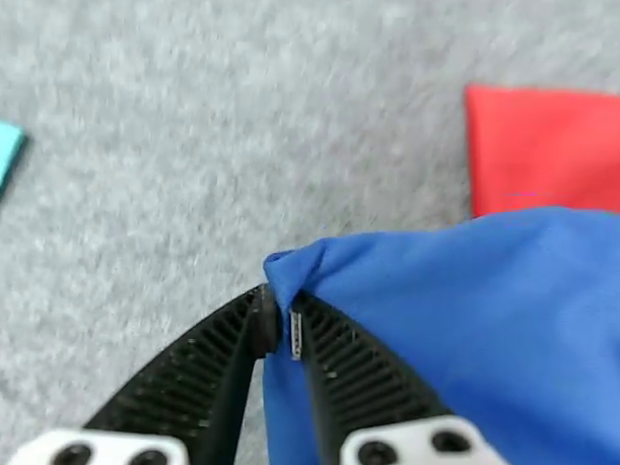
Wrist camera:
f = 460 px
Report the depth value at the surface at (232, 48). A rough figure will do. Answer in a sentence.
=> From the viewpoint of this photo, the surface at (232, 48) is 23 cm away.
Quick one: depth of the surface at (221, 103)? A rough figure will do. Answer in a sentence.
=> The surface at (221, 103) sits 22 cm from the camera.
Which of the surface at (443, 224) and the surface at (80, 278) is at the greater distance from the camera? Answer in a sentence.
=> Comparing how far the surface at (443, 224) and the surface at (80, 278) are from the camera, the farther is the surface at (443, 224).
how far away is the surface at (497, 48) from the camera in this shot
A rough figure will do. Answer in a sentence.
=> Relative to the camera, the surface at (497, 48) sits at a depth of 26 cm.
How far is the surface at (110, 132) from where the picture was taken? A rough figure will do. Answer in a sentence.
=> The z-distance from the camera to the surface at (110, 132) is 21 cm.
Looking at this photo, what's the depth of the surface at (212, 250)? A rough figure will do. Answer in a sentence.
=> The surface at (212, 250) appears at a camera distance of 22 cm.
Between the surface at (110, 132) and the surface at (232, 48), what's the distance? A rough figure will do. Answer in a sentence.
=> Measured in 3D, the distance from the surface at (110, 132) to the surface at (232, 48) is 7 cm.
